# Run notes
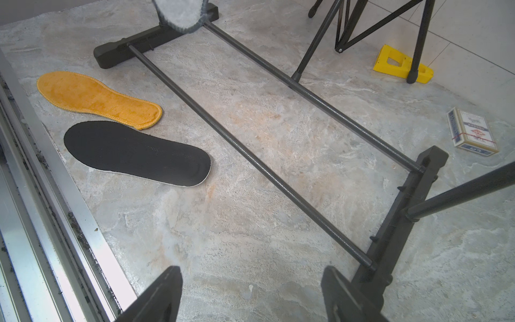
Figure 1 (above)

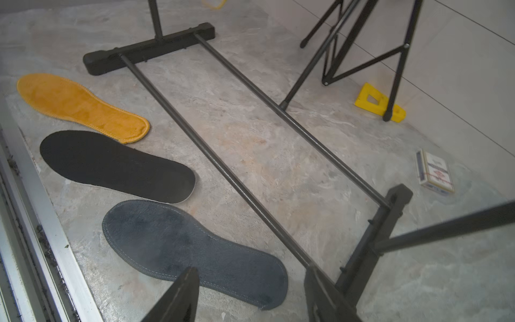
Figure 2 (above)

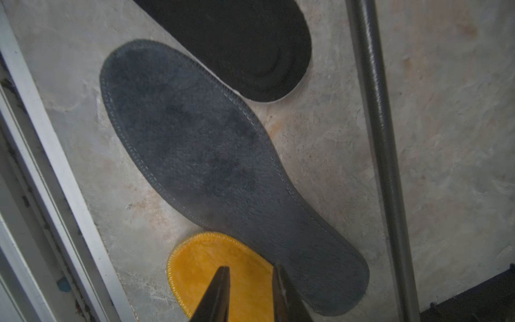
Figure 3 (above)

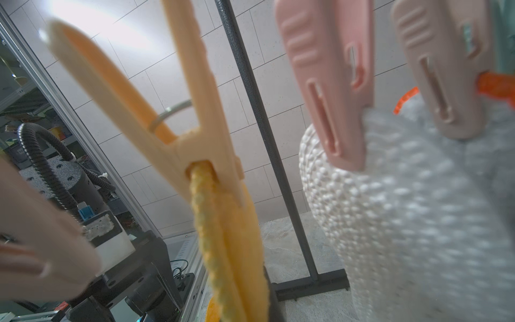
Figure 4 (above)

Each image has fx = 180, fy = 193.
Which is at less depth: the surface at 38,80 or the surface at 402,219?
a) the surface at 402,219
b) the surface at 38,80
a)
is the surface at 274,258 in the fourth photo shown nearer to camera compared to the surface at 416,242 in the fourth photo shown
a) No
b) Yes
a)
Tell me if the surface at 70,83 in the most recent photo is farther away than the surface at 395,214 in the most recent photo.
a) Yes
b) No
a)
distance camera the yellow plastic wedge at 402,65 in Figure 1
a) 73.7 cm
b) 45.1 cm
b)
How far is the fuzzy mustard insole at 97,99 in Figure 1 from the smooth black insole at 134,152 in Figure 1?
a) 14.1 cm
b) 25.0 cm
a)
